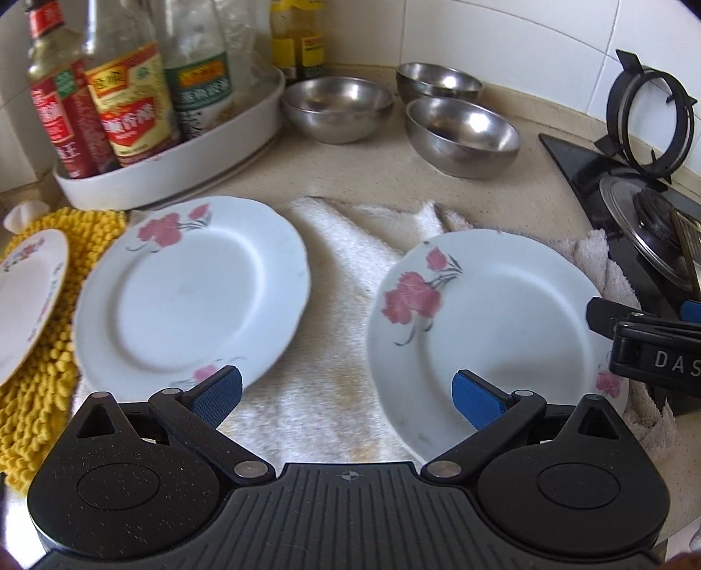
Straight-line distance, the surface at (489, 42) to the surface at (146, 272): 50.2 centimetres.
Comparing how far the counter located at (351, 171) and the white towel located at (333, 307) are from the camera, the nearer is the white towel.
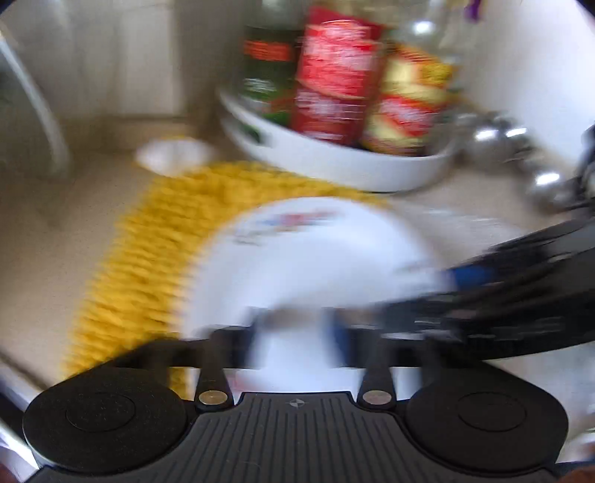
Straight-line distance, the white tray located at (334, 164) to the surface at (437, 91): 10.8 centimetres.
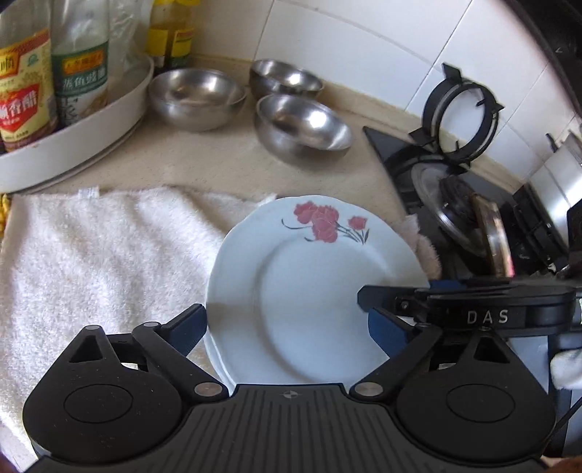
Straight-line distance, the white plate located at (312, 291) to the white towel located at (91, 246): 16.5 centimetres.
